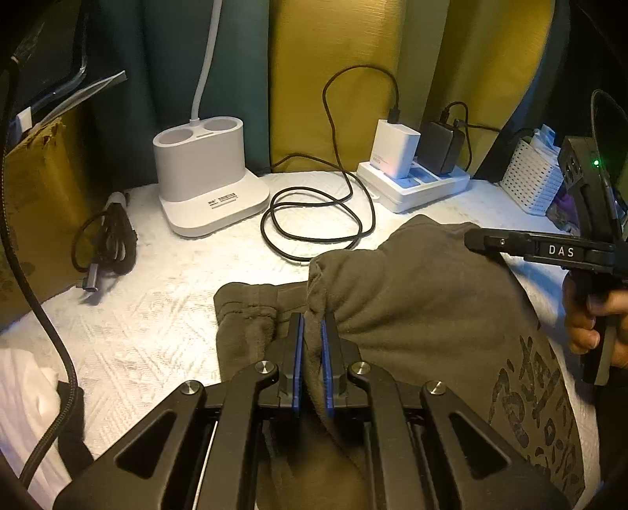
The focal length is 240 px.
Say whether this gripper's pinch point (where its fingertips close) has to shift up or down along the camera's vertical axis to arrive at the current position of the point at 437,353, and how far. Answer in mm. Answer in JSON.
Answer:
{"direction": "down", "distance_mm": 21}

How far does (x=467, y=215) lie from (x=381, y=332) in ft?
0.787

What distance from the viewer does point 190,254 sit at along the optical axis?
0.175m

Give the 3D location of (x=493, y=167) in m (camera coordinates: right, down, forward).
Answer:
(0.338, -0.174, 0.336)

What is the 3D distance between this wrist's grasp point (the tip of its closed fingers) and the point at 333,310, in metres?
0.013

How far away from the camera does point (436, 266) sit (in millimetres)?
157

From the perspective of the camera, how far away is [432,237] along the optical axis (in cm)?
17.3

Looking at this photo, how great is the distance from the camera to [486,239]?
16.9 cm

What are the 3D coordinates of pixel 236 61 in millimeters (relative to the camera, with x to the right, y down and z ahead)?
(-70, -179, 154)

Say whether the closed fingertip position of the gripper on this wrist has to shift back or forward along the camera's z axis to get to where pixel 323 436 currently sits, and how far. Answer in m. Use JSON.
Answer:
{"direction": "back", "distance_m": 0.041}

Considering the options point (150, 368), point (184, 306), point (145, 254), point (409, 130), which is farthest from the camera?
point (409, 130)

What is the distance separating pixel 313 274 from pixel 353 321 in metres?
0.037

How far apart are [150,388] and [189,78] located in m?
0.248

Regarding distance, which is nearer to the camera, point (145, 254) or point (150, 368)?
point (150, 368)

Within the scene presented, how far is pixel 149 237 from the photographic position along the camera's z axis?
0.180m

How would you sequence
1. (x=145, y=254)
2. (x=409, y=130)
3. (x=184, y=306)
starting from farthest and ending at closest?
(x=409, y=130) → (x=145, y=254) → (x=184, y=306)

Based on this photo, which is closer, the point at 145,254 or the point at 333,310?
the point at 333,310

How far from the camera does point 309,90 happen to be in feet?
0.658

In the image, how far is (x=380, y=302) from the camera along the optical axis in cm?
13.4

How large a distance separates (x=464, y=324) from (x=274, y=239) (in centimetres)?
16.1

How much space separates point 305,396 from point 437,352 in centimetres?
8.1

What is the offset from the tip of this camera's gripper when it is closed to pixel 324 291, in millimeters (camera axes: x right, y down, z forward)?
(6, -17, 5)

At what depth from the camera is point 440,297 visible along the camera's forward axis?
144 millimetres

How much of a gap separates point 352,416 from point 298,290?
0.277ft

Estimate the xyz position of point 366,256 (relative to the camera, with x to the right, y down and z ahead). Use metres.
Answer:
(0.034, -0.002, 0.152)

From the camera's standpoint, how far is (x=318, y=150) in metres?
0.271
